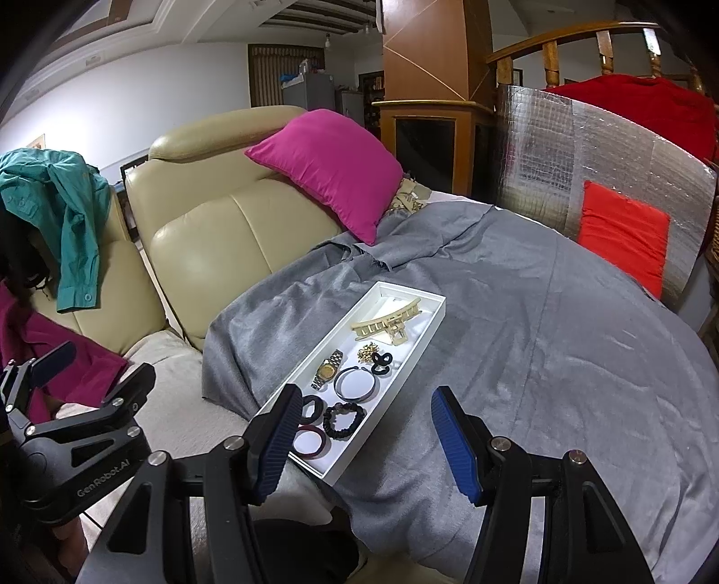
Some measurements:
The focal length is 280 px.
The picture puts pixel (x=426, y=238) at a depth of 70.8cm.
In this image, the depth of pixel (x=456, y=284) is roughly 56.4cm.
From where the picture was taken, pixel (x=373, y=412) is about 32.6cm away.
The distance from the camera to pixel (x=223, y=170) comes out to 59.7cm.
